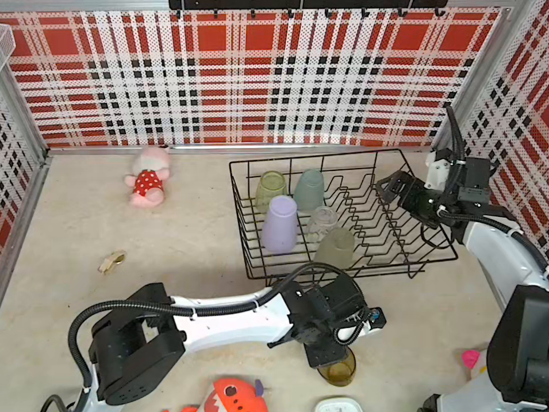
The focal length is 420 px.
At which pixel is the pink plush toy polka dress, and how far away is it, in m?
(150, 166), 1.107 m
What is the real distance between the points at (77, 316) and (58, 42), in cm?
76.1
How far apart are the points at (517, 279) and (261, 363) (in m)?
0.508
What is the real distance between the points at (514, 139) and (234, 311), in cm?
83.9
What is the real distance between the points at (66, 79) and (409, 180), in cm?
86.1
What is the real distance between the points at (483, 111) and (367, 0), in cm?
45.6
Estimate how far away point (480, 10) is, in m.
0.951
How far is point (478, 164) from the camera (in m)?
0.693
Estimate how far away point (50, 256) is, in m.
1.044
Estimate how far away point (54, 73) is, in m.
1.083
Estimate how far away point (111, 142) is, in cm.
127.6
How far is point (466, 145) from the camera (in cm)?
115.2
